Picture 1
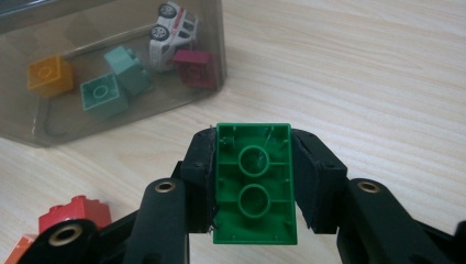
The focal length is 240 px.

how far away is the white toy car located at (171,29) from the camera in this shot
14.6 cm
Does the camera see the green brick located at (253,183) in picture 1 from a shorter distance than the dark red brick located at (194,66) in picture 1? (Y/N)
Y
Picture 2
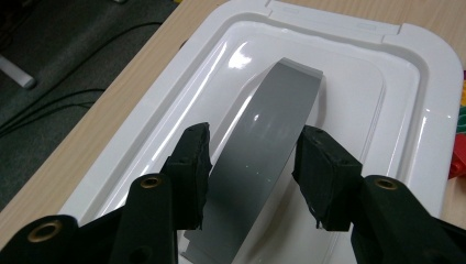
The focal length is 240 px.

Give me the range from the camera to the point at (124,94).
34.0 cm
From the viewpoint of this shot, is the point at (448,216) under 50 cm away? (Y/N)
Y
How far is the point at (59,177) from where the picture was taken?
29.7 cm
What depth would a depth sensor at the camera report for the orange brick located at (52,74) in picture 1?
14.6 cm
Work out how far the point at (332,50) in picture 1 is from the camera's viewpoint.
23.6 cm
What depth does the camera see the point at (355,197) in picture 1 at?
6.5 cm
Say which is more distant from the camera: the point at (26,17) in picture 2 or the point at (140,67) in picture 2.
the point at (26,17) in picture 2
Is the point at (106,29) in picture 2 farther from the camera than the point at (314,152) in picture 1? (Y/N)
Y
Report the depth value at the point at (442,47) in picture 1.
22.3 cm
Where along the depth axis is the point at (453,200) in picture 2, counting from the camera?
22.0 cm
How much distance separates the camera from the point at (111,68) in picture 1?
15.8 cm
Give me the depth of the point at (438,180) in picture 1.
17.2 cm
